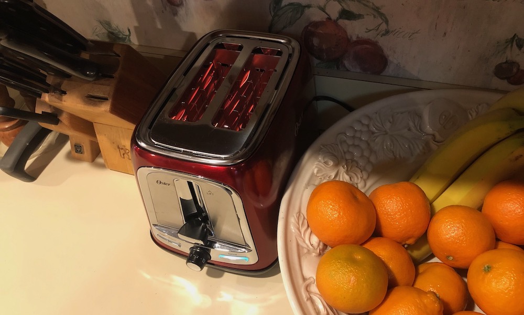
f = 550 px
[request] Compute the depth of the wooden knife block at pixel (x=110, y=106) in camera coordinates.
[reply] 64.0 centimeters
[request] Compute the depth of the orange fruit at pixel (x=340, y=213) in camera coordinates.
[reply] 56.2 centimeters
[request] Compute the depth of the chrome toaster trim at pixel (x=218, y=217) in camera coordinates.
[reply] 60.8 centimeters
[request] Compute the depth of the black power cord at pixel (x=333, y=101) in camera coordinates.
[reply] 73.0 centimeters
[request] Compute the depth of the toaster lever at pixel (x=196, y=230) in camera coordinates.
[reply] 61.4 centimeters
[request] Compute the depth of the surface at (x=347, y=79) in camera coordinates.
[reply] 70.6 centimeters
